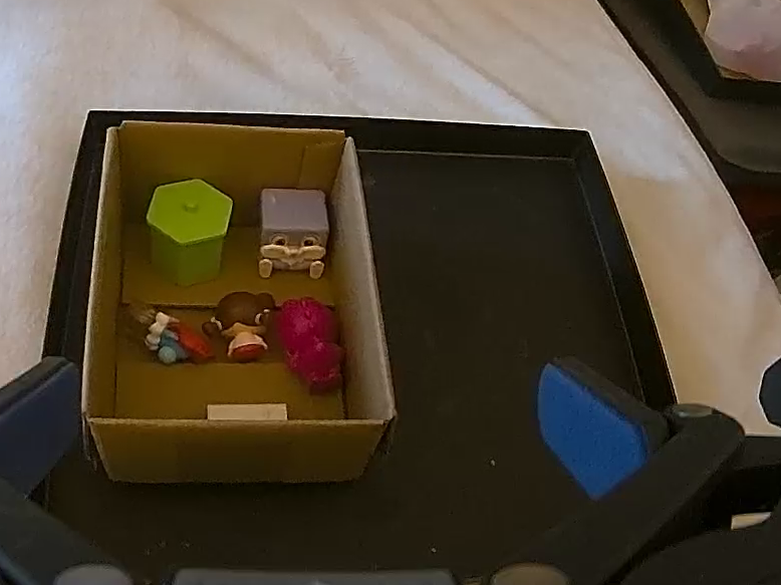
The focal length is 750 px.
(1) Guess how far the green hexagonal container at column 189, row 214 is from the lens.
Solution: Around 47.9 cm.
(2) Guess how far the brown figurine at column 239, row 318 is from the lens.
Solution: Around 46.8 cm.
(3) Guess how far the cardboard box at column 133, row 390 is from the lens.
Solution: Around 44.1 cm.
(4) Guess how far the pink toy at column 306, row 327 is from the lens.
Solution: Around 45.7 cm.
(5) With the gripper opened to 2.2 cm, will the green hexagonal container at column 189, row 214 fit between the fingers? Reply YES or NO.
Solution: NO
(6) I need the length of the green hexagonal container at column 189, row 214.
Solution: Estimated 7.0 cm.
